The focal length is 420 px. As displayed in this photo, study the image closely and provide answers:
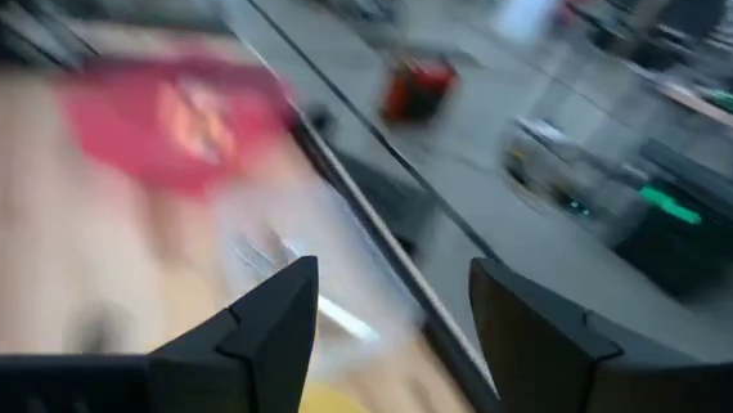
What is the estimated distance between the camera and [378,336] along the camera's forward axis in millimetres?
373

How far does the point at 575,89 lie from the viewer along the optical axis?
10.749ft

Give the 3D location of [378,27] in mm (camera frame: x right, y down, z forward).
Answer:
(133, -2002, 4627)

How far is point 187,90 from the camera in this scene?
613mm

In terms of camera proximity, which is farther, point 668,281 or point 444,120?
point 444,120

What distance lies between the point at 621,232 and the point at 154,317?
2597mm

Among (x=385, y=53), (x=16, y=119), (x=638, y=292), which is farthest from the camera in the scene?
(x=385, y=53)

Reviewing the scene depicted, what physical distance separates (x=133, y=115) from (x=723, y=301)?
300.3 centimetres

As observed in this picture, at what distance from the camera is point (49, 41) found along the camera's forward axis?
568 millimetres

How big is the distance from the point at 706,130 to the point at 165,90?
306.6 centimetres

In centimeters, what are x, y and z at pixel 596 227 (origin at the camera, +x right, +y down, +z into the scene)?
(140.7, 12.6, 257.2)

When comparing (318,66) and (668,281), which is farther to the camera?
(318,66)

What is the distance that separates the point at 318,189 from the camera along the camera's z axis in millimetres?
542

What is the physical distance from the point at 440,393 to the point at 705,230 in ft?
7.659

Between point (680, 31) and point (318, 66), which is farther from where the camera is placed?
point (318, 66)

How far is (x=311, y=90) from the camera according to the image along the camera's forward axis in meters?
2.841

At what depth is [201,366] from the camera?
4.6 centimetres

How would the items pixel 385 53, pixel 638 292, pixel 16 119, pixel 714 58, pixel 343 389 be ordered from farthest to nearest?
pixel 385 53
pixel 714 58
pixel 638 292
pixel 16 119
pixel 343 389

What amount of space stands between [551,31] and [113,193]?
4773 mm

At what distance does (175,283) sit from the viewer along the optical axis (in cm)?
36.9

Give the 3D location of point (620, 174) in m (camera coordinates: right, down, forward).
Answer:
(1.567, -0.199, 2.587)

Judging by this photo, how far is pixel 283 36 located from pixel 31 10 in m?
3.228

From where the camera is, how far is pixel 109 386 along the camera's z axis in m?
0.033
